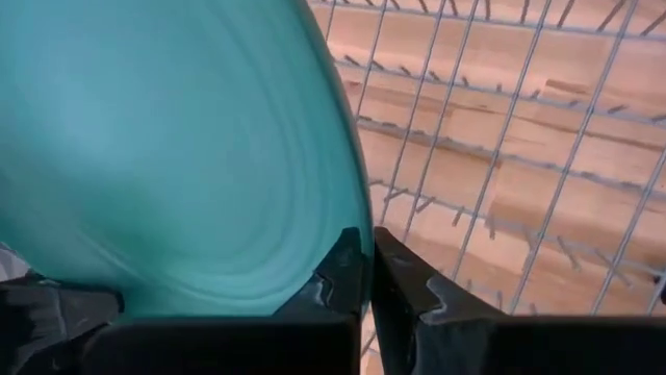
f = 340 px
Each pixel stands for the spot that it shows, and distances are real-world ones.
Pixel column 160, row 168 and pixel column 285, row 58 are 8.6 cm apart.
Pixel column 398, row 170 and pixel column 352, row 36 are 18.3 cm apart.
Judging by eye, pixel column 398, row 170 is 43.9 cm from the camera.
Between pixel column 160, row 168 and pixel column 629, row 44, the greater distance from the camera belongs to pixel column 629, row 44.
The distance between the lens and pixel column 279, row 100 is 11.4 cm.
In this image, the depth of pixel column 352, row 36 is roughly 43.9 cm.
